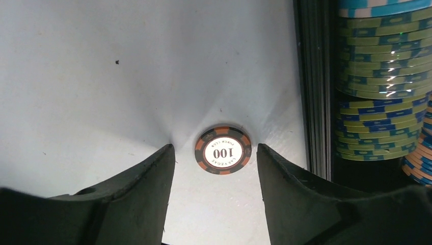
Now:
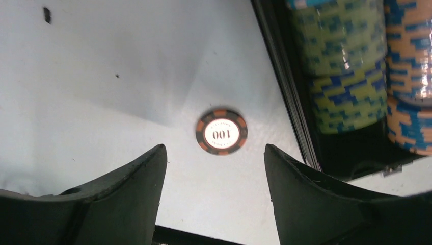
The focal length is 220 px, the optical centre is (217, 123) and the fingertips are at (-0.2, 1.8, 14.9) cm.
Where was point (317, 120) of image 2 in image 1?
[340, 144]
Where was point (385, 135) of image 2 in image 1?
[400, 166]
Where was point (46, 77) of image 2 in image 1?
[24, 49]
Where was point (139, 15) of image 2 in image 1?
out of view
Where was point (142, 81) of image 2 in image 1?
[145, 74]
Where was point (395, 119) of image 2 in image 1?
[417, 152]
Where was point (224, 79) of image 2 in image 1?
[240, 87]
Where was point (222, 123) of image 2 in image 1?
[224, 141]
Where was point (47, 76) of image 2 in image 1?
[26, 49]
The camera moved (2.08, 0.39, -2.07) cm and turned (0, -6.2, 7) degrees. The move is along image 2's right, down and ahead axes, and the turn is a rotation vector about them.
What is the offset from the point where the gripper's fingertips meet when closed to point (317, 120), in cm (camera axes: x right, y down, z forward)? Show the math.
Match in image 1: (340, 144)
Lens distortion: small
With the camera's turn undone = (340, 144) rotated by (0, 6.2, -7) degrees = (375, 128)
Disparity in x = 375 − 317 = 58 px
Pixels from centre = 375 − 217 = 158 px
Depth = (focal length × move right − pixels from centre × move ahead) / disparity = (220 × 2.08 − 158 × (-2.07)) / 58 = (457.6 − (-327.06)) / 58 = 784.66 / 58 = 13.5 cm
Right of the camera = (x − centre x) × depth / focal length = (317 − 217) × 13.5 / 220 = 6.1 cm
Down from the camera = (y − centre y) × depth / focal length = (120 − 123) × 13.5 / 220 = -0.2 cm
Offset = (right, down, depth) − fingertips = (6.1, -0.2, 13.5) − (-0.2, 1.8, 14.9) = (6.3, -2.0, -1.4) cm
Is that point where the fingertips would close? no
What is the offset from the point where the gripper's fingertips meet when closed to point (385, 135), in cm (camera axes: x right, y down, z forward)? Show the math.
Match in image 1: (400, 166)
Lens distortion: small
With the camera's turn undone = (400, 166) rotated by (0, 6.2, -7) degrees = (449, 144)
Disparity in x = 449 − 385 = 64 px
Pixels from centre = 449 − 217 = 232 px
Depth = (focal length × move right − pixels from centre × move ahead) / disparity = (220 × 2.08 − 232 × (-2.07)) / 64 = (457.6 − (-480.24)) / 64 = 937.84 / 64 = 14.7 cm
Right of the camera ≈ 11.4 cm
Down from the camera ≈ 0.8 cm
Offset = (right, down, depth) − fingertips = (11.4, 0.8, 14.7) − (-0.2, 1.8, 14.9) = (11.6, -1.0, -0.2) cm
Is that point where the fingertips would close? no
